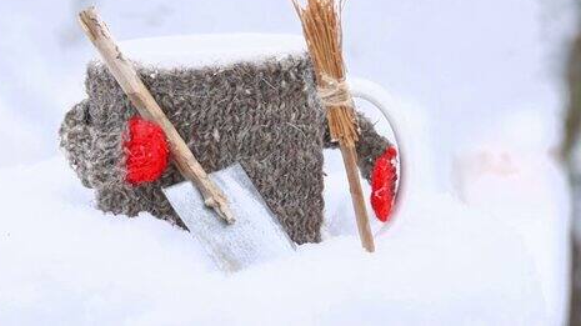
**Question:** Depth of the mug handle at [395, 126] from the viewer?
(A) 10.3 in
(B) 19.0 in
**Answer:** B

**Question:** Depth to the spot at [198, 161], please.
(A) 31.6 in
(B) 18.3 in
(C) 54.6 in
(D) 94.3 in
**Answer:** B

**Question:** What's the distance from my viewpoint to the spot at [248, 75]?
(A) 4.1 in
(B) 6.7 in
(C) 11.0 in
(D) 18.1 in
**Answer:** D

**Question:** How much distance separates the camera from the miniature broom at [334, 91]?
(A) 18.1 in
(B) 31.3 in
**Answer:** A

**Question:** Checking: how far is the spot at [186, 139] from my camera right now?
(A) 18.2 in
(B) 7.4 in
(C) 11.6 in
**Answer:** A

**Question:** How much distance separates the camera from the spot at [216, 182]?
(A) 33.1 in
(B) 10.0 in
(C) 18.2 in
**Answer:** C

